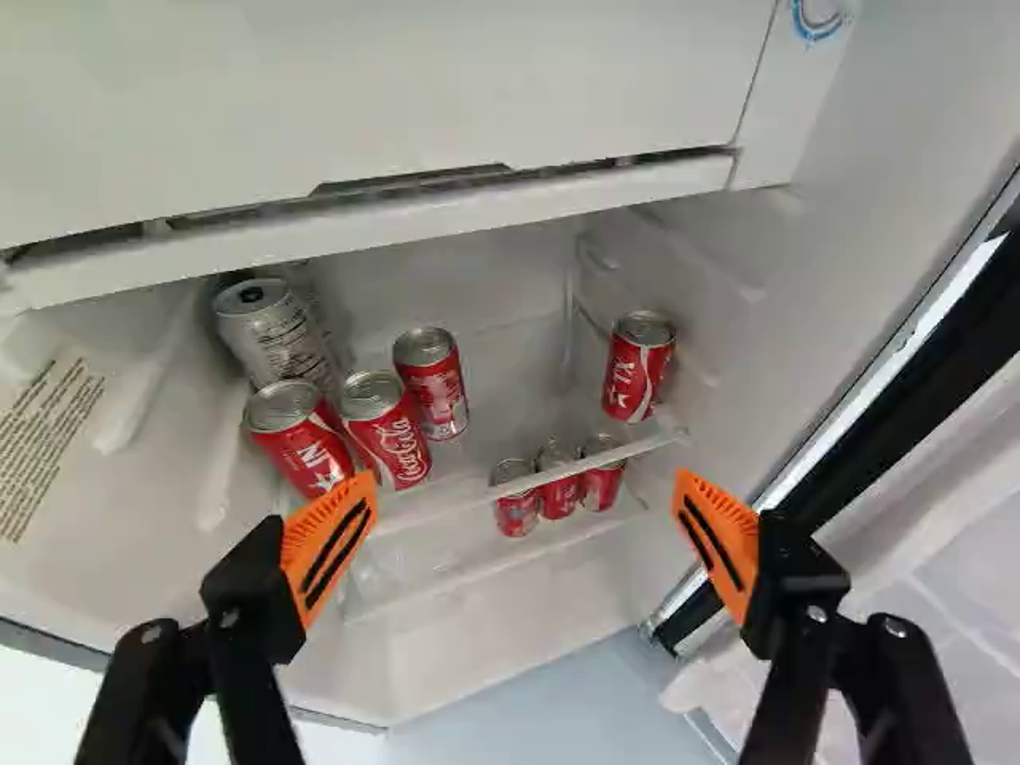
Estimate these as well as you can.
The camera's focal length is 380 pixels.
Query: If the photo were rotated 180 degrees, which side of the large red can near (561, 494) would the red drink can near (376, 407) be on, left or right?
Result: right
Query: To increase the gap between the large red can near (561, 494) and the red drink can near (376, 407) by moving only the large red can near (561, 494), do I sweep it right or left in the image?
Result: right
